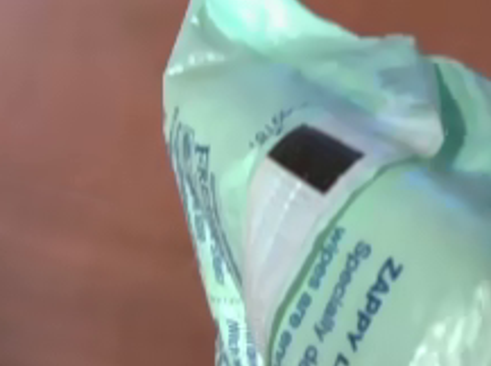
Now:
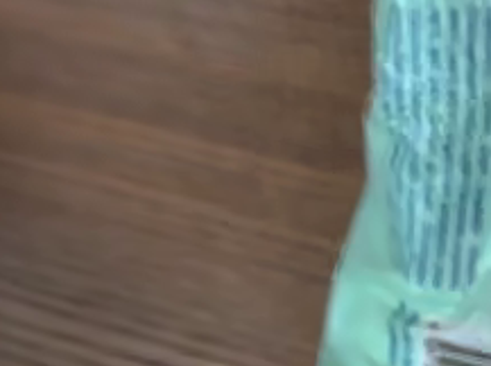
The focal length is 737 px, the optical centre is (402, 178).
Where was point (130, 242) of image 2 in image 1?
out of view
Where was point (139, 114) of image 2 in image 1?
out of view
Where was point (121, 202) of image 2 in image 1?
out of view
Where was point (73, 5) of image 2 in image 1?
out of view
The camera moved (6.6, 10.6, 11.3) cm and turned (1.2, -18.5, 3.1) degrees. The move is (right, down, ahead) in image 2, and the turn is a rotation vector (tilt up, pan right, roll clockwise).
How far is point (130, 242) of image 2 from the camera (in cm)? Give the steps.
Same point in image 1: out of view, so can't triangulate
Depth by eye: about 15.2 cm
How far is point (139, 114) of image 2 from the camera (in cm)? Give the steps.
Same point in image 1: out of view, so can't triangulate
Depth by eye: about 14.5 cm
